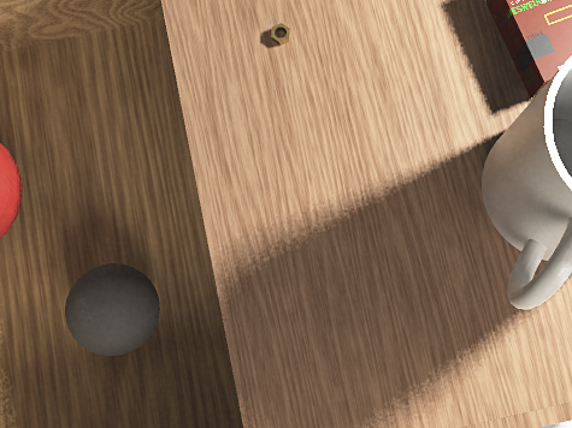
What's the distance from my viewpoint to the ball at (112, 309)? [inches] Tell me briefly.

Approximately 18.5 inches.

What's the distance from my viewpoint to pixel (479, 406)? [inches] Tell me briefly.

Approximately 15.4 inches.

What's the distance from my viewpoint to pixel (278, 172)? [inches] Tell me briefly.

Approximately 16.4 inches.

